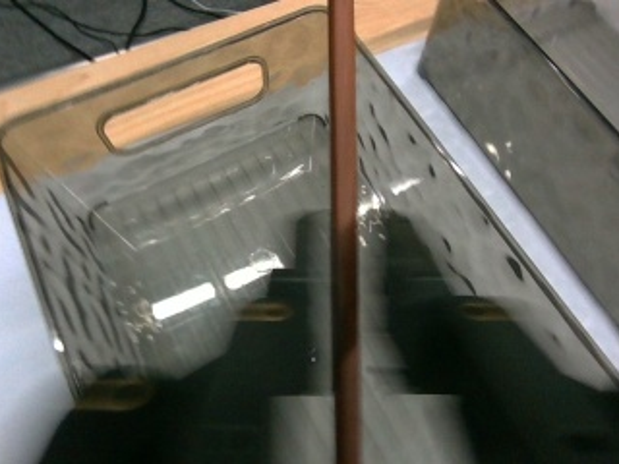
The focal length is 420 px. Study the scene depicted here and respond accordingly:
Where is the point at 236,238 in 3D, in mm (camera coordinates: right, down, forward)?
(-40, 4, 229)

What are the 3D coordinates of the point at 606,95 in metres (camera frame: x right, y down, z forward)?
(0.196, -0.090, 0.275)

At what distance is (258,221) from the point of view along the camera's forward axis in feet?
0.765

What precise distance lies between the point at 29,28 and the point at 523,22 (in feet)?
4.134

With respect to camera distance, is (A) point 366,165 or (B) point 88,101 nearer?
(B) point 88,101

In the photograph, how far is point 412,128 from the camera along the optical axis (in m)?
0.176

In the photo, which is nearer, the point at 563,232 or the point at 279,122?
the point at 563,232

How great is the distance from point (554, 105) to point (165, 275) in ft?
0.680

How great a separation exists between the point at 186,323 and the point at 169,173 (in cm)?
8.7

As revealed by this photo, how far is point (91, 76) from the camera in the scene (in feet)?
0.967

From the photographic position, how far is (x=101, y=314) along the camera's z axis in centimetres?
18.2

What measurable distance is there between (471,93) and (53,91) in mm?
274

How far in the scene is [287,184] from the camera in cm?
24.2

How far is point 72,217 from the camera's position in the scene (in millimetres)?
213

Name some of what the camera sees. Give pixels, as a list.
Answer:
- brown chopstick (345,242)

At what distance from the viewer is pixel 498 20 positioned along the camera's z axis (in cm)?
20.0

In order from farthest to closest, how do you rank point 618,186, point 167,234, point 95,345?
point 167,234, point 618,186, point 95,345

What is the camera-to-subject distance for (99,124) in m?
0.188
